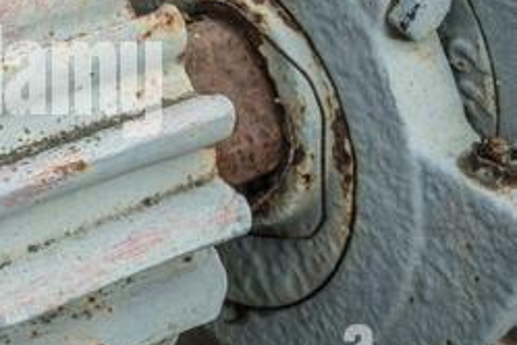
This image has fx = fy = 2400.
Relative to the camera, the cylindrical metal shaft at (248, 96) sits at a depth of 38.7 inches.
